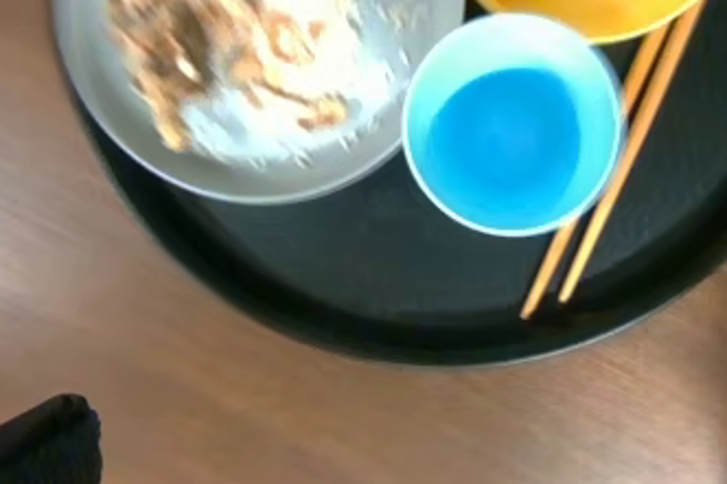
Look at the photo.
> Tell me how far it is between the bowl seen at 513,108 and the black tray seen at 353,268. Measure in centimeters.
They're about 12.5 cm apart.
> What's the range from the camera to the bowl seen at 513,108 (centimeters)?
Estimated at 26.4 cm.
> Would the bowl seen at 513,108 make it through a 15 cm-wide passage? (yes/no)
yes
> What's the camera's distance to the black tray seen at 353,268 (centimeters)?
Roughly 34.2 cm.
